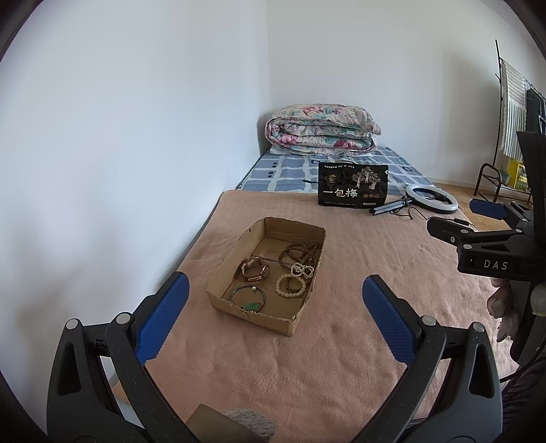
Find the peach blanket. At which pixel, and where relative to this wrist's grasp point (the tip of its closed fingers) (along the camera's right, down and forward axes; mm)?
(307,358), offset (55, 195, 146)

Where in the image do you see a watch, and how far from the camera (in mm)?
(256, 269), 451 mm

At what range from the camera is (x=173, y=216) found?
47.9 centimetres

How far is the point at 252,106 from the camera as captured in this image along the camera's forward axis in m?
1.075

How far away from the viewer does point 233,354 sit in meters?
0.287

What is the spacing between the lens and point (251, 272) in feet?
1.454

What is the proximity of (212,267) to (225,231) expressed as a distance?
0.489ft

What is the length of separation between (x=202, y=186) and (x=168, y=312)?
0.571 metres

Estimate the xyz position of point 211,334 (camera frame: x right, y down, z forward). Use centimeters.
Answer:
(-11.1, 21.3, 31.8)

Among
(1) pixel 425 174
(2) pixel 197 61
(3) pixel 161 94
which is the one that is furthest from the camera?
(1) pixel 425 174

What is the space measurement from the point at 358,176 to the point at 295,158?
0.660 metres

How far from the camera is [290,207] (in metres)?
0.694

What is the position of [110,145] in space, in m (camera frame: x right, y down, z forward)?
(-0.278, -0.118, 0.263)

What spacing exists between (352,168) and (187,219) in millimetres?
514

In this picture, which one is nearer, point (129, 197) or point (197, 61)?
point (129, 197)

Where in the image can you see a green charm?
[251, 306]

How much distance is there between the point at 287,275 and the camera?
1.381ft

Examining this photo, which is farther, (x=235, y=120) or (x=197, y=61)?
(x=235, y=120)

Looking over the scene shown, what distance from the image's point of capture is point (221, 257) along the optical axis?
49.3cm

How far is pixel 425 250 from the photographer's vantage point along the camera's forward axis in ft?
1.502
